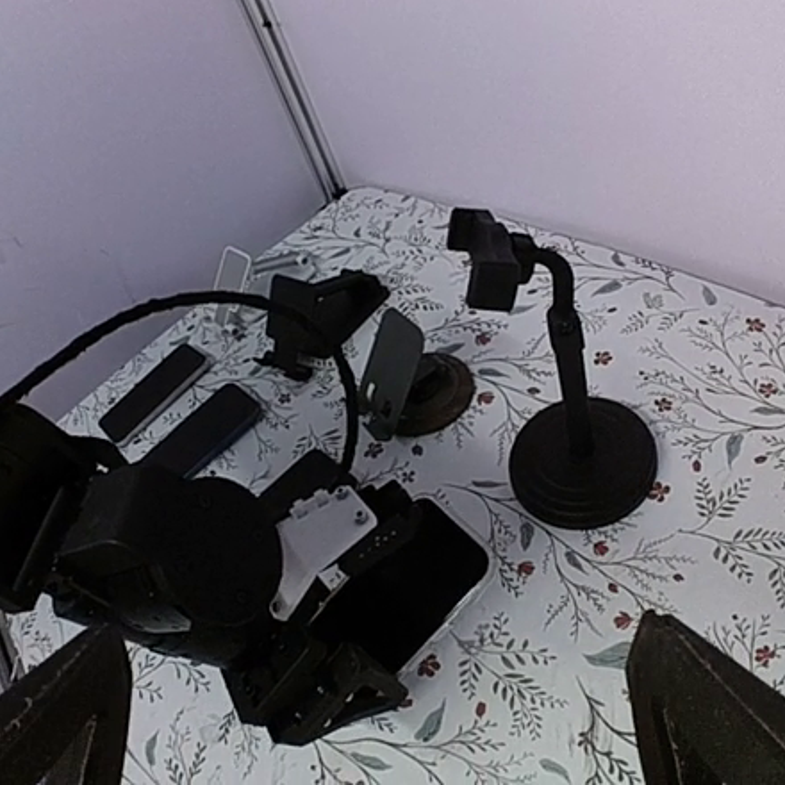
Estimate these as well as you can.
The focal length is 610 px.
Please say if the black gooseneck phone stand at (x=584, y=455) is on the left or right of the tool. right
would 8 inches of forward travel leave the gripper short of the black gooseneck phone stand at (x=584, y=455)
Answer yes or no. yes
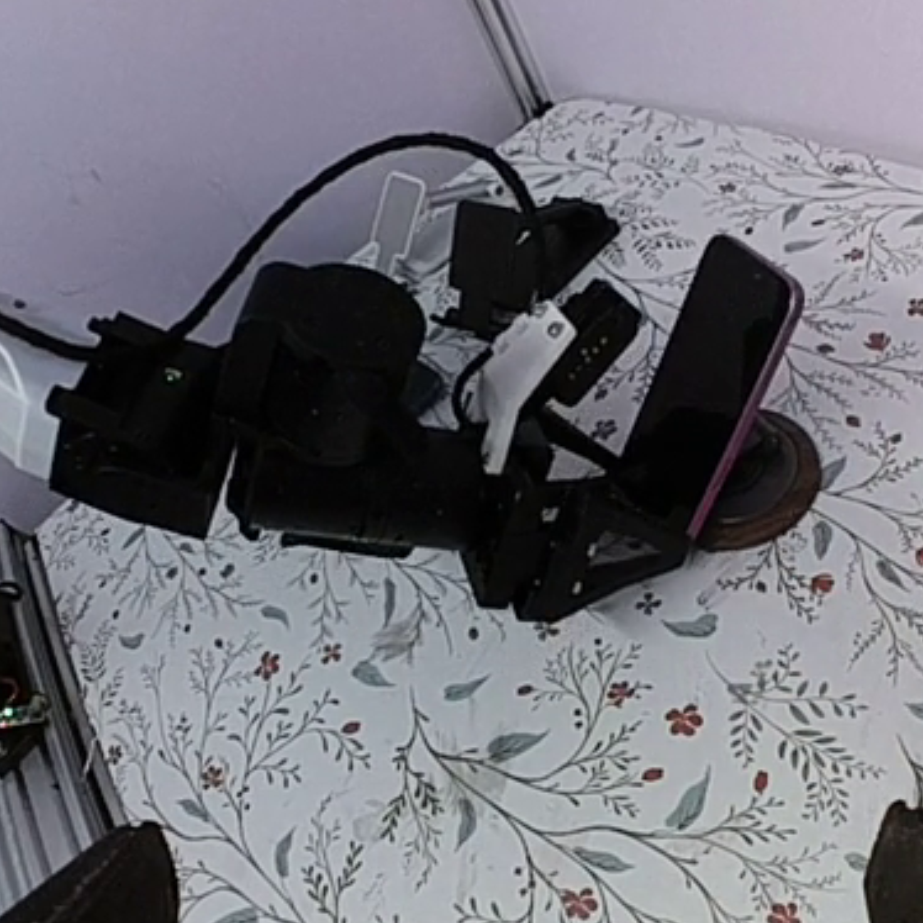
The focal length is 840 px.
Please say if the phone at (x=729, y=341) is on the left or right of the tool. right
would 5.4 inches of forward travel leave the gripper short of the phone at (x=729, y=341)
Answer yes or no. yes
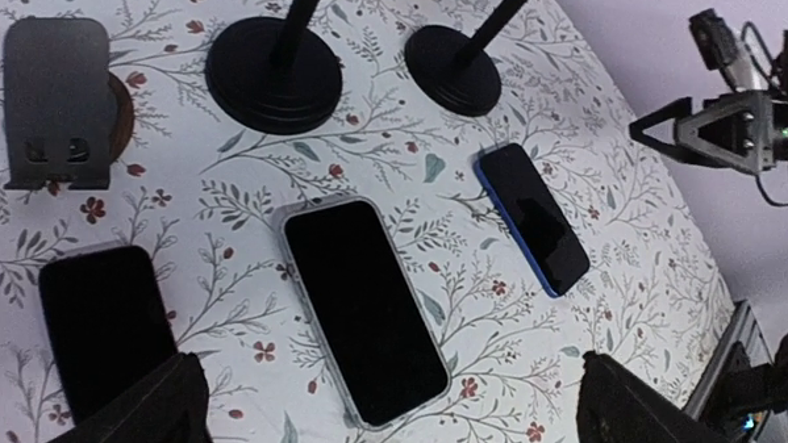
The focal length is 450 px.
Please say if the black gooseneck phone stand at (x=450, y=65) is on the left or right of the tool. right
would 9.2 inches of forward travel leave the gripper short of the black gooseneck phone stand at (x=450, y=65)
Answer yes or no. yes
